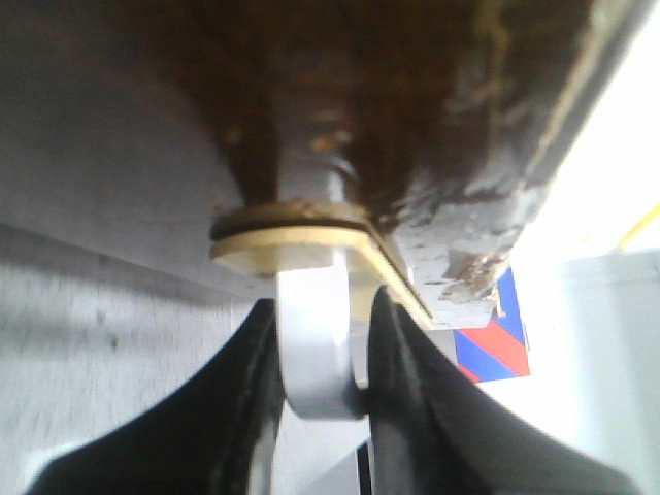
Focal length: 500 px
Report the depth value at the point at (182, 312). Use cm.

It's about 34.4 cm away.

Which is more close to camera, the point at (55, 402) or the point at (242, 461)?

Going with the point at (242, 461).

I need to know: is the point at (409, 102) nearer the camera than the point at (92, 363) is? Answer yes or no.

yes

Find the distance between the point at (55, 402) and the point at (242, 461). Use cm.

About 20.3 cm, straight-line.

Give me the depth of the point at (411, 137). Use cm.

I'd say 7.5 cm.

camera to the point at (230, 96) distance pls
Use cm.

The depth is 6.6 cm.

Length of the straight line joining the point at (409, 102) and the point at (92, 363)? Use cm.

Around 24.5 cm, point to point.

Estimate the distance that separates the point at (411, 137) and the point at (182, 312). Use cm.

My estimate is 30.1 cm.

